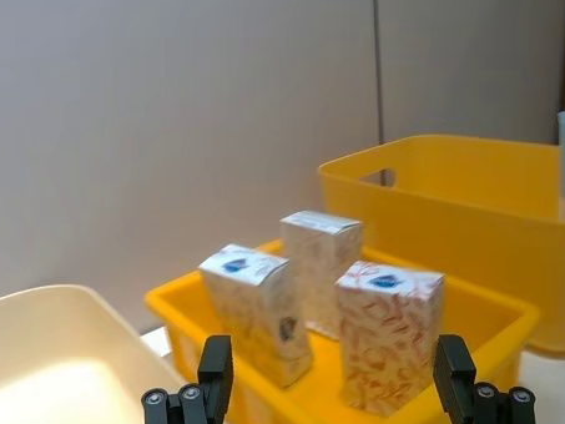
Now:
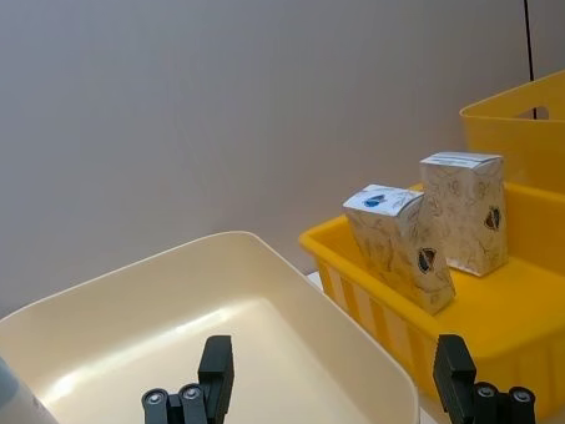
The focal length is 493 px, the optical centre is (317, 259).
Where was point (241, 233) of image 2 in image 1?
[74, 288]
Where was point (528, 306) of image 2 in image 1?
hidden
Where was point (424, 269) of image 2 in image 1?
[285, 339]
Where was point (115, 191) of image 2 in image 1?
out of view
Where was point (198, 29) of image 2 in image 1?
[33, 48]
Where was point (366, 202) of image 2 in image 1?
[225, 266]
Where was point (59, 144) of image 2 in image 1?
out of view
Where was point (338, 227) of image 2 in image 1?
[190, 287]
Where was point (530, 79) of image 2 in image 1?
[381, 142]
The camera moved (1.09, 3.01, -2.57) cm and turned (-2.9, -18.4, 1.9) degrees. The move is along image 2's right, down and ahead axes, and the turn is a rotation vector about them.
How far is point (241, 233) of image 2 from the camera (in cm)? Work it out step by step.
In image 1: (74, 288)
Lens distortion: small
Corrected for the turn = (74, 288) rotated by (2.9, 18.4, -1.9) degrees = (250, 266)
Disparity in y = 266 - 233 = 33 px
Pixels from centre = 266 - 259 = 7 px
Depth = (focal length · move down - pixels from centre · move ahead) / disparity = (493 · 3.01 - 7 · (-2.57)) / 33 = (1483.93 - (-17.99)) / 33 = 1501.92 / 33 = 45.5 cm
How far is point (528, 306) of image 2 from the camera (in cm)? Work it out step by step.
In image 1: hidden, so can't triangulate
Estimated depth ≈ 37.8 cm
